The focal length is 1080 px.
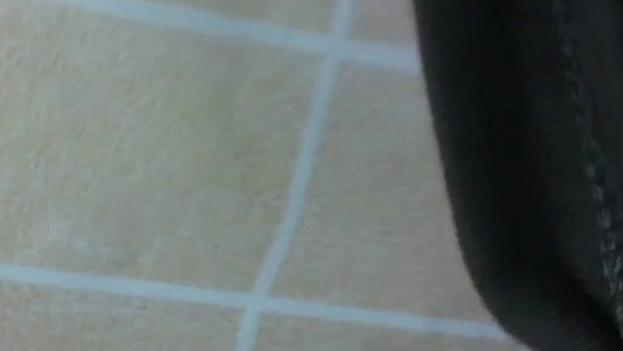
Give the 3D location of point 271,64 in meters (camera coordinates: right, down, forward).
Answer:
(-0.006, -0.015, 0.148)

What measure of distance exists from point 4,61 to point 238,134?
34mm

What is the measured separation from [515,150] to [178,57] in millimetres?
45

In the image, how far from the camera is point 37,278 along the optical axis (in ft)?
0.485

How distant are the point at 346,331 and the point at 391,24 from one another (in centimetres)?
4.8

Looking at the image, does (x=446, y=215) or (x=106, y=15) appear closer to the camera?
(x=106, y=15)

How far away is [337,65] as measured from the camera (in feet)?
0.499

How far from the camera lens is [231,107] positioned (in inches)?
5.85

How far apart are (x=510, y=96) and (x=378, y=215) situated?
33 mm

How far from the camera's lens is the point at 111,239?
150 millimetres

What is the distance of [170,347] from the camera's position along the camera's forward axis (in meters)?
0.159

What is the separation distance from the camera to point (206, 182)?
15.1cm

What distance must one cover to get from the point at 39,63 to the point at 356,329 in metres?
0.066

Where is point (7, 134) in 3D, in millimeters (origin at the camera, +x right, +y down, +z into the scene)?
(-40, -5, 139)

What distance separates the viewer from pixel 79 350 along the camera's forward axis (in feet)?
0.507

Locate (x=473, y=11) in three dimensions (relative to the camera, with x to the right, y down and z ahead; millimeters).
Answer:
(20, -20, 137)

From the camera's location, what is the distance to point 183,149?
14.8 centimetres

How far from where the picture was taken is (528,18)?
13.7cm

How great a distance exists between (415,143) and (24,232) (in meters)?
0.058
